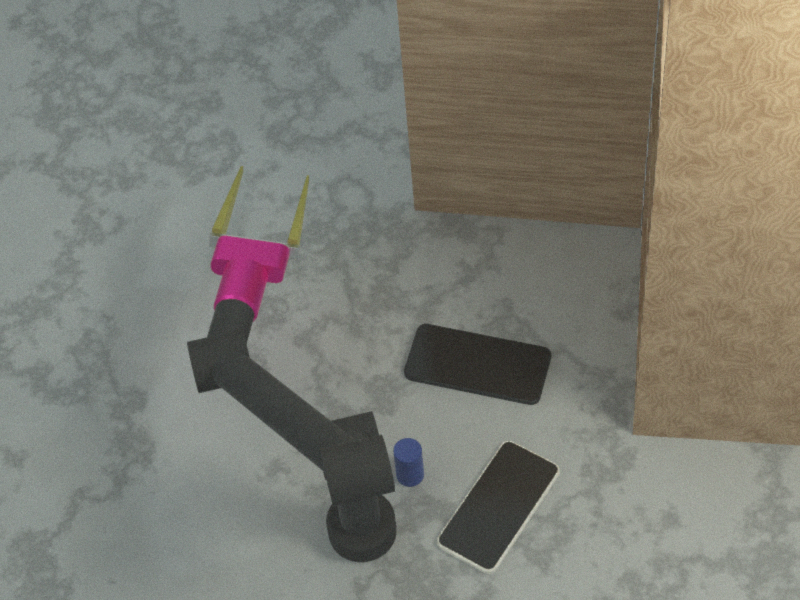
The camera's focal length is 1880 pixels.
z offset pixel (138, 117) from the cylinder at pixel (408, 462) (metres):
0.36
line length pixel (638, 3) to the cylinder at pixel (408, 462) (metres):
0.54
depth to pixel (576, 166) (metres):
2.14
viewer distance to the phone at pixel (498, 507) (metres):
2.01
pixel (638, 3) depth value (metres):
1.90
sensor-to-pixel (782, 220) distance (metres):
1.72
